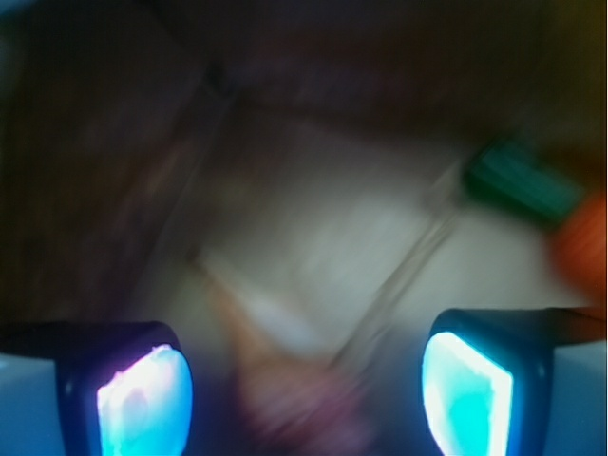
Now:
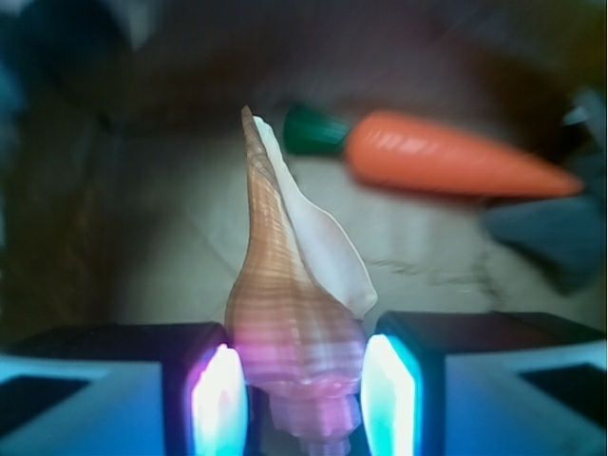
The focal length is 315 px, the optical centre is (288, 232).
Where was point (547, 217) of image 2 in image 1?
out of view
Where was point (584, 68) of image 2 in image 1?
out of view
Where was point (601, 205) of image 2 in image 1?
out of view
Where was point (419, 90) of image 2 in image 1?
out of view
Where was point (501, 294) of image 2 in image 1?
out of view
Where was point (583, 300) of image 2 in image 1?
out of view
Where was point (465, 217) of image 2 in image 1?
out of view
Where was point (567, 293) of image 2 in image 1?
out of view
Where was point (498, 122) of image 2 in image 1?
out of view
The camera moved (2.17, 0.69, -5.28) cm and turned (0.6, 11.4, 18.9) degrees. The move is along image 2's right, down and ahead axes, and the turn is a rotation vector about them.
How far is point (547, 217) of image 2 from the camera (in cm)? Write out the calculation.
Match in image 1: out of view, so can't triangulate
Depth by eye ≈ 13.2 cm
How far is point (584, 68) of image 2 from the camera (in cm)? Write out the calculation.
Match in image 1: out of view, so can't triangulate
Depth by eye ≈ 10.4 cm
